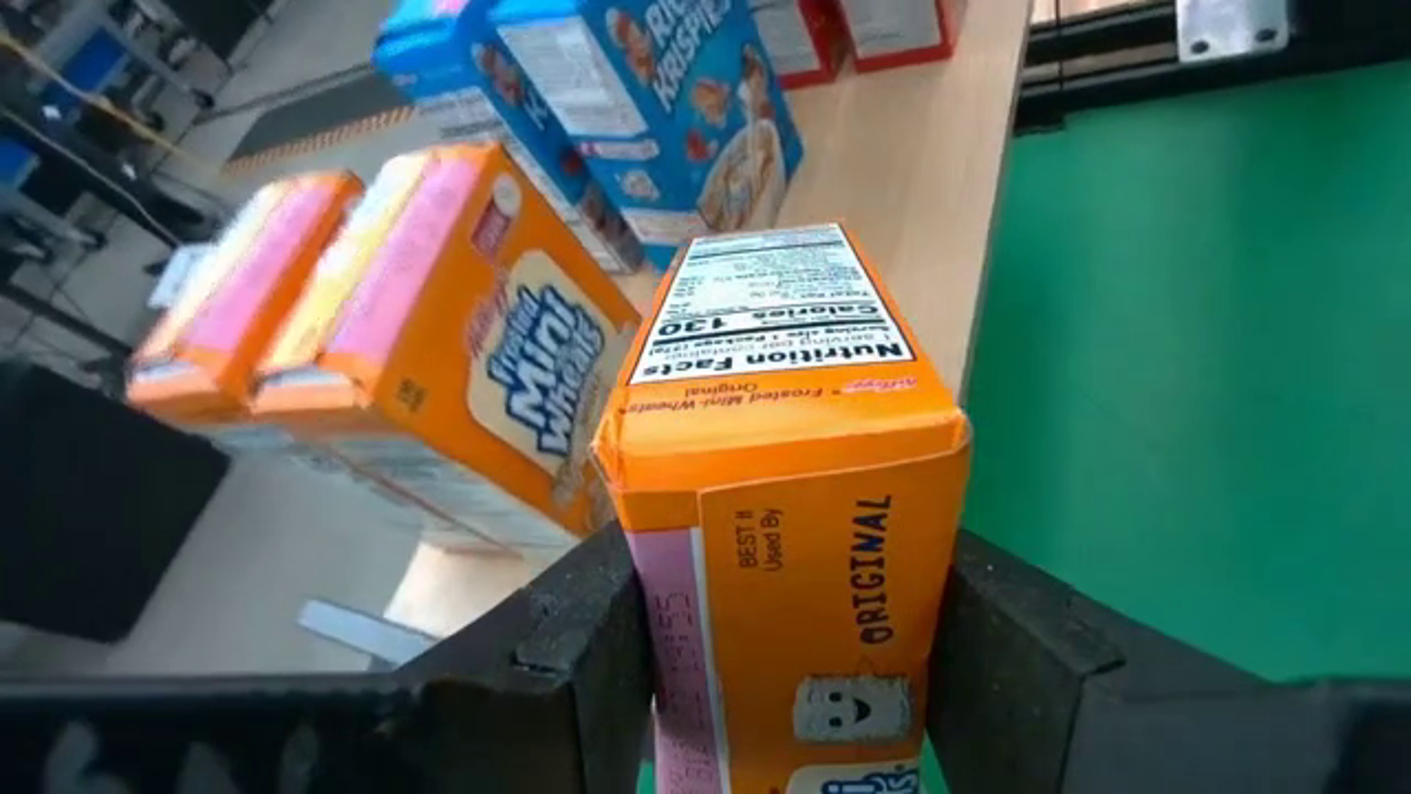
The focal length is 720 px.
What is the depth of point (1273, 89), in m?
0.393
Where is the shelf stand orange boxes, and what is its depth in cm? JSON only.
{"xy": [442, 331], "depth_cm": 15.4}
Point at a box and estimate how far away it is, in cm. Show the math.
Position in the image: (785, 640)
Opposite edges: (616, 508), (960, 508)
Size in the image = 960 − 616 = 344 px
True size ≈ 3.6 cm
Distance = focal length × true size / size in the image = 720 × 3.6 / 344 = 7.5 cm
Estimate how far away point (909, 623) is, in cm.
8.1
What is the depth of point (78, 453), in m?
1.880
